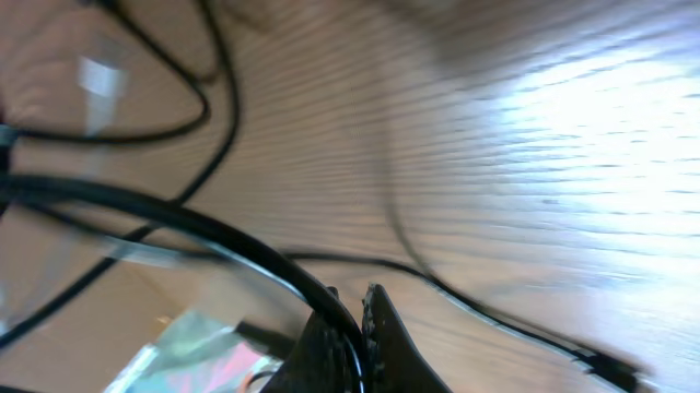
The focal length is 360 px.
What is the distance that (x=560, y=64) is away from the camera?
0.091 m

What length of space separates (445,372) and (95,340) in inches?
30.96

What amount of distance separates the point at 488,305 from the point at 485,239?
52 mm

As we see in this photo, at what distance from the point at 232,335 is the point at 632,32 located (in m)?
1.066

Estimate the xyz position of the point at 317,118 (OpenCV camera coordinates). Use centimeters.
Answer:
(-1.2, -3.3, 15.2)

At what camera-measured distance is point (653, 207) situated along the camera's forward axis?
0.342 ft

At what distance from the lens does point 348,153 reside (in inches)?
6.20

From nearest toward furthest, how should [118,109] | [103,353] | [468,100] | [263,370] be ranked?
[468,100] → [118,109] → [103,353] → [263,370]

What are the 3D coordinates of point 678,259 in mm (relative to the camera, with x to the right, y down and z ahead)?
(105, 20, 111)

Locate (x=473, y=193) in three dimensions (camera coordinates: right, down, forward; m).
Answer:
(0.049, 0.000, 0.137)

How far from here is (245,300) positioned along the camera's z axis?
1.499 feet

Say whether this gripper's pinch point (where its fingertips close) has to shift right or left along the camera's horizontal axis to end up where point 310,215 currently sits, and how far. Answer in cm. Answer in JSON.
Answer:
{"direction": "left", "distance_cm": 2.2}

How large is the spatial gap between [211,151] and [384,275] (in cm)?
13.3

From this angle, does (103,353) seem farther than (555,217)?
Yes

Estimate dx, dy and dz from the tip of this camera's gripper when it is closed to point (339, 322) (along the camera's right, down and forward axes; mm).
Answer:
(-1, -9, -23)

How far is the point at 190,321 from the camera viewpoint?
2.947 ft

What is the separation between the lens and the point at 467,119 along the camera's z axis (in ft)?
0.381

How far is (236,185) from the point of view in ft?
0.777

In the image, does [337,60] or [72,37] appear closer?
[337,60]

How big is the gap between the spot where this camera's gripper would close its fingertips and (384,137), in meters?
0.075

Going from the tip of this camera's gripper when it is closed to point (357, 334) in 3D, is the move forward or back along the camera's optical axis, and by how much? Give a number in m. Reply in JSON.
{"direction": "back", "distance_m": 0.020}

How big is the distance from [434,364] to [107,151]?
342 millimetres

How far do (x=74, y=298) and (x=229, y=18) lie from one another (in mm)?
819

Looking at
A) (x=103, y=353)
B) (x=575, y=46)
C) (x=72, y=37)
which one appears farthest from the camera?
(x=103, y=353)

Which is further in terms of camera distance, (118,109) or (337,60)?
(118,109)

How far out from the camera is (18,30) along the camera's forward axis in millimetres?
244

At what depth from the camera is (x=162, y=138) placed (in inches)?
9.68
